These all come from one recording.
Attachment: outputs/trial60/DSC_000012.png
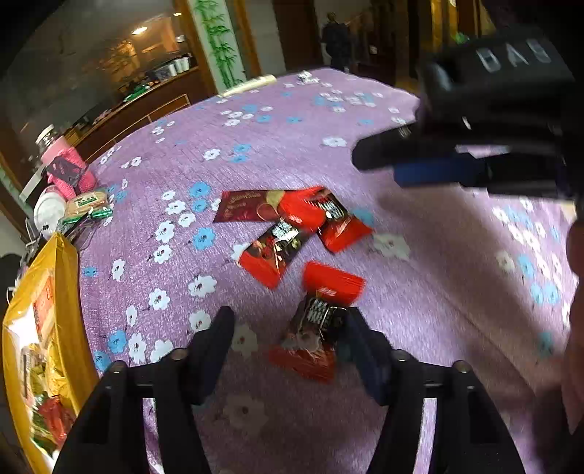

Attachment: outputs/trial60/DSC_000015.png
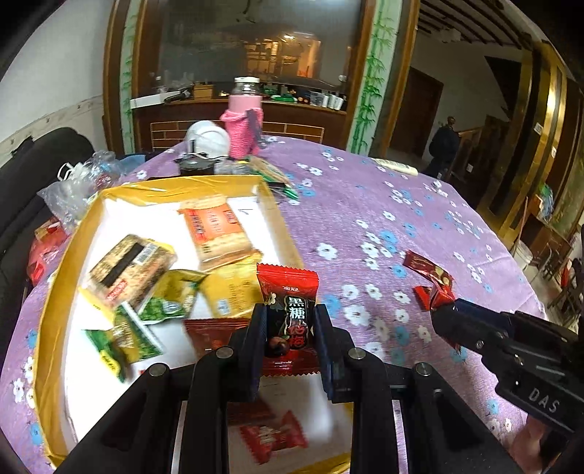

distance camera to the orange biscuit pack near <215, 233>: 8.7 inches
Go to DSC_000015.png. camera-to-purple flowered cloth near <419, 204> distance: 16.9 inches
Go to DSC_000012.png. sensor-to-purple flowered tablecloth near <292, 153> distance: 9.0 inches
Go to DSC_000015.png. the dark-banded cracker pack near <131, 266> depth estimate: 6.8 inches
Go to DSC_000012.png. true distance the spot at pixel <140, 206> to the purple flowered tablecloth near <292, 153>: 7.5 inches
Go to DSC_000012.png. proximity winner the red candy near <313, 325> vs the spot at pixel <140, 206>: the red candy near <313, 325>
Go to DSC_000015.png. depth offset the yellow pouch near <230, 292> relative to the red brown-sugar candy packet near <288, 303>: 2.1 inches
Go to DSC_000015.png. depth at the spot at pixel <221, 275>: 7.2 inches
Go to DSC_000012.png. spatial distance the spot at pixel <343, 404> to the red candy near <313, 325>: 1.9 inches
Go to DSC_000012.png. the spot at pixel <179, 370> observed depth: 2.6 inches
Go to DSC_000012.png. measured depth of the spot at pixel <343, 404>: 3.8 inches
